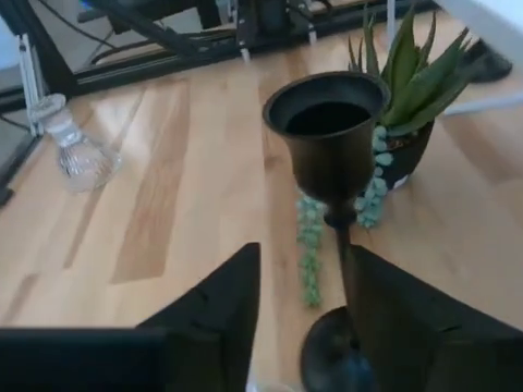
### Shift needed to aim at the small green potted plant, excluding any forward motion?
Slide 8.2 centimeters to the right and 4.7 centimeters up.

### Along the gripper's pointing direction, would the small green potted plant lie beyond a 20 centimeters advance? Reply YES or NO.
NO.

